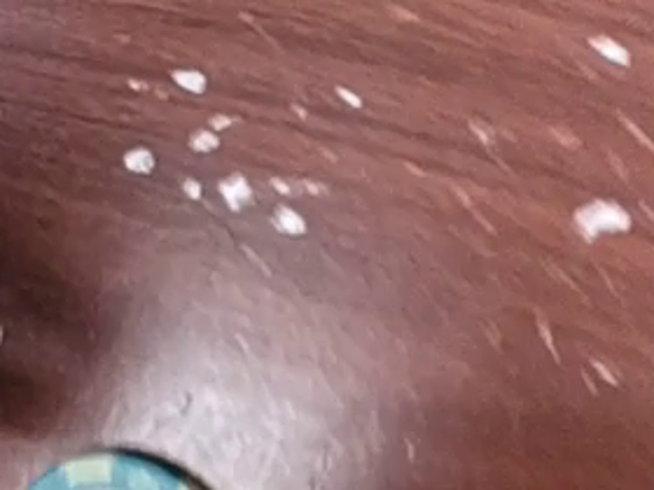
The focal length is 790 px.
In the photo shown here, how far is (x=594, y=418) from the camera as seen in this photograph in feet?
0.31

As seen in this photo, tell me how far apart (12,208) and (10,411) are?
3.1 cm

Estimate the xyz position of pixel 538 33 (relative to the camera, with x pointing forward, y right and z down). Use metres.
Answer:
(0.097, 0.027, -0.027)

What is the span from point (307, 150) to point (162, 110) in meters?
0.02

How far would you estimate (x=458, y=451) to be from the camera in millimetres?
98

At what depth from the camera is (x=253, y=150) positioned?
0.10 meters

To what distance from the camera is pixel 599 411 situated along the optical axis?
95 millimetres

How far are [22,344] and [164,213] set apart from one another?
0.100 ft

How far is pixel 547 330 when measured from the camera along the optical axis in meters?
0.10

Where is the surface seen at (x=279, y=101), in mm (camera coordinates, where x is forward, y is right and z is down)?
(104, -6, -19)

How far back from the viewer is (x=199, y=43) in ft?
0.35

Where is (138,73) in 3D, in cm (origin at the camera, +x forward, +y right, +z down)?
(10.8, -2.6, -2.5)

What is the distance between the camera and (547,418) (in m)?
0.10

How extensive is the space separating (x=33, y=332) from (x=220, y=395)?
1.21 inches

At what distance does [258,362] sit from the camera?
0.10 meters

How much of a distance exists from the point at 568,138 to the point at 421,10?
0.081ft

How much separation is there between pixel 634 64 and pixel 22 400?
3.87 inches

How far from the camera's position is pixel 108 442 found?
10.9 centimetres
